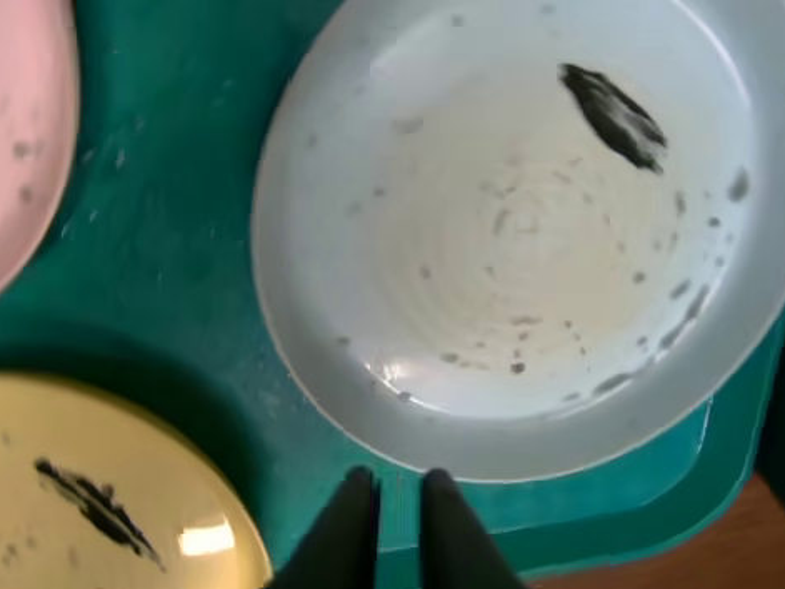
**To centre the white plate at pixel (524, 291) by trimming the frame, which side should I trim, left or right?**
Left.

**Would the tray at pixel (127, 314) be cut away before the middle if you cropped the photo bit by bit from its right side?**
No.

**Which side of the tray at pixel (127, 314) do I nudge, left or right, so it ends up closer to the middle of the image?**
Left.

